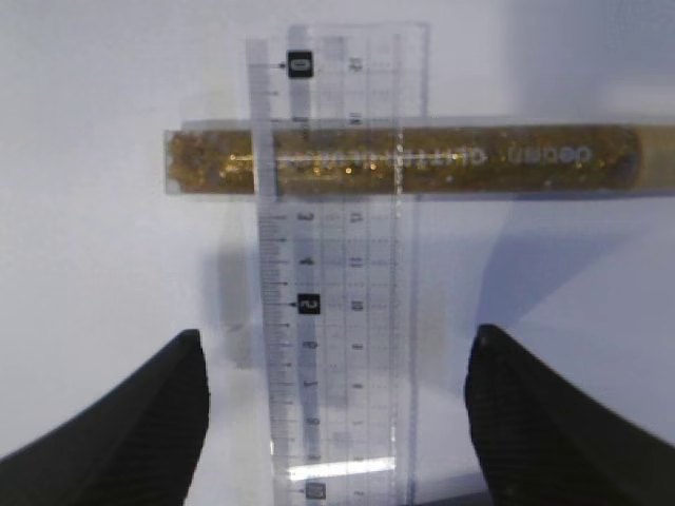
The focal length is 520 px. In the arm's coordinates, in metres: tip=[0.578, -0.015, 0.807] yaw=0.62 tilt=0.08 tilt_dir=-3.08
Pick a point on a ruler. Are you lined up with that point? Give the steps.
Ruler: at (333, 255)
Going straight down, the gripper lands at: (334, 341)
Gap right in the picture ≈ 0.000 m
Gap up in the picture ≈ 0.022 m
Picture right, in the arm's axes = (cos(yaw), sin(yaw)) = (cos(0.62), sin(0.62)) = (0.814, 0.581)
Picture up, in the arm's axes = (-sin(yaw), cos(yaw)) = (-0.581, 0.814)
Move = gap right * picture right + gap up * picture up = 0.000 * (0.814, 0.581) + 0.022 * (-0.581, 0.814) = (-0.013, 0.018) m
Target = tip + move = (0.578, -0.015) + (-0.013, 0.018) = (0.565, 0.003) m
Length of the move = sqrt((-0.013)^2 + 0.018^2) = 0.022 m
Lined up (within 0.02 m)? 0.022 >= 0.02, so no
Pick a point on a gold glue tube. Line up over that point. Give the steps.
Gold glue tube: at (546, 158)
Going straight down, the gripper lands at: (334, 341)
Gap right in the picture ≈ 0.042 m
Gap up in the picture ≈ 0.044 m
Picture right, in the arm's axes = (cos(yaw), sin(yaw)) = (cos(0.62), sin(0.62)) = (0.814, 0.581)
Picture up, in the arm's axes = (-sin(yaw), cos(yaw)) = (-0.581, 0.814)
Move = gap right * picture right + gap up * picture up = 0.042 * (0.814, 0.581) + 0.044 * (-0.581, 0.814) = (0.009, 0.060) m
Target = tip + move = (0.578, -0.015) + (0.009, 0.060) = (0.587, 0.045) m
Length of the move = sqrt(0.009^2 + 0.060^2) = 0.061 m
Lined up before moving (within 0.02 m)? 0.061 >= 0.02, so no
